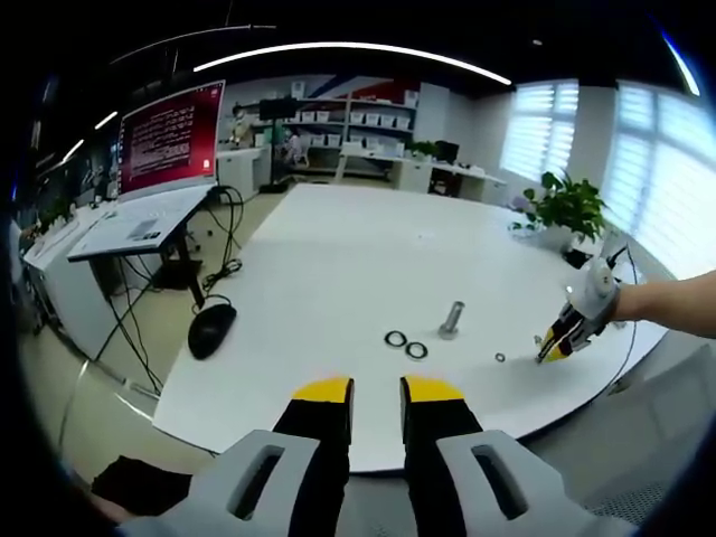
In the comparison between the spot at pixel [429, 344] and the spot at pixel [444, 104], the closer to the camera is the spot at pixel [429, 344].
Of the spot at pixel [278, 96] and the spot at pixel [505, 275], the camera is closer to the spot at pixel [505, 275].
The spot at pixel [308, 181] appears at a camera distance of 3958 millimetres.
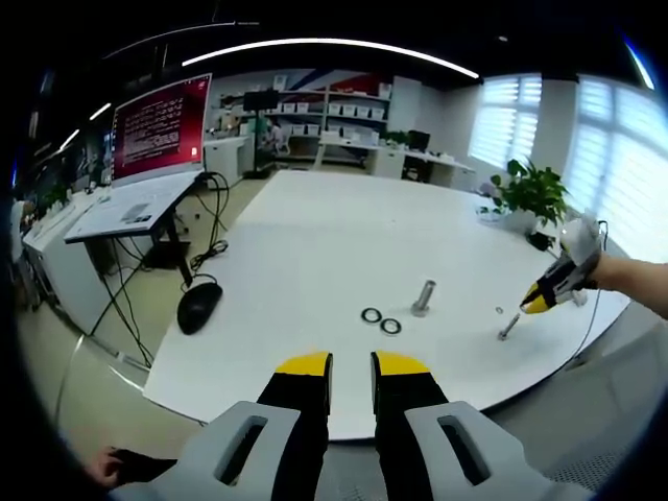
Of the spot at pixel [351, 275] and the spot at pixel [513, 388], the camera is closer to the spot at pixel [513, 388].
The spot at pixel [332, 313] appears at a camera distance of 363 millimetres.
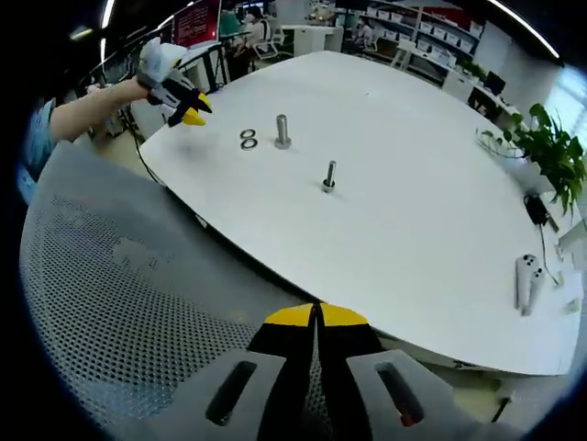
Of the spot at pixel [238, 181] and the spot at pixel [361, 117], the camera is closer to the spot at pixel [238, 181].
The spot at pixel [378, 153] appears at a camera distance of 367 millimetres.
